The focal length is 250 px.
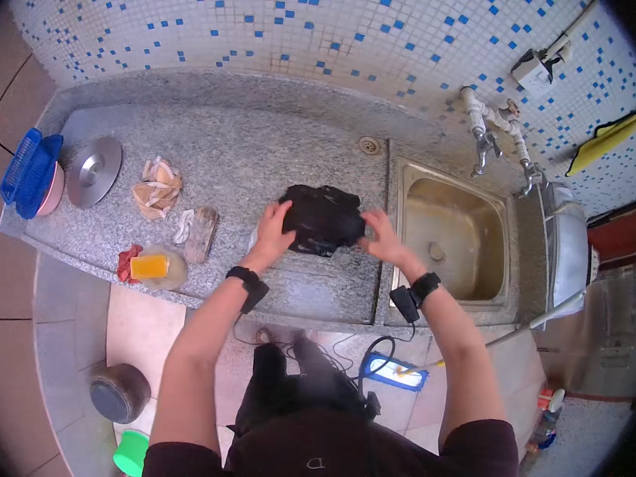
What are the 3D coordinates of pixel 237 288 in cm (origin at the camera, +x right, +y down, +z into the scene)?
(-12.7, 7.9, 36.7)

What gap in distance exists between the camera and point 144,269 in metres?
0.408

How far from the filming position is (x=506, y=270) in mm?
783

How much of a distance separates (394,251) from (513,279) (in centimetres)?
78.1

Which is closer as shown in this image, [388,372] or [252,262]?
[252,262]

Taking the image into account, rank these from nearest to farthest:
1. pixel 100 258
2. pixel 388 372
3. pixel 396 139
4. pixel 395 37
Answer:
1. pixel 395 37
2. pixel 100 258
3. pixel 396 139
4. pixel 388 372

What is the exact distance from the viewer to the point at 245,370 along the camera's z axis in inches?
49.97

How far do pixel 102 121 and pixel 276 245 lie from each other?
2.456 ft

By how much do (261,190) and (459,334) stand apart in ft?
1.801

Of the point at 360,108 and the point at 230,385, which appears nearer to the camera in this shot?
the point at 360,108

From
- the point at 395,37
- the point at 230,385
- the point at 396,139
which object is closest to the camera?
the point at 395,37

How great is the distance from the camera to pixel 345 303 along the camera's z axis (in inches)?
23.62

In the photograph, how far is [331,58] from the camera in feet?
1.541

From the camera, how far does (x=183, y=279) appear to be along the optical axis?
0.509 meters

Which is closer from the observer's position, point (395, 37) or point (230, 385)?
point (395, 37)

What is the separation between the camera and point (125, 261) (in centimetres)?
46.9

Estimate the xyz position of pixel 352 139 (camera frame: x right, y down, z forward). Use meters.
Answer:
(0.108, -0.304, 0.708)

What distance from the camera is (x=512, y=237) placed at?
0.852 meters

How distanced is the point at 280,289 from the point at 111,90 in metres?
0.850

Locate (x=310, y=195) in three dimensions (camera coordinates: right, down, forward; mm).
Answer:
(-16, -96, 545)

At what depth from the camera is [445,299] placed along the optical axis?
13.81 inches

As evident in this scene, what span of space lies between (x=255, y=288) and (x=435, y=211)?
77.6 cm

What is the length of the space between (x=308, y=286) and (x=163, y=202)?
42.4 cm
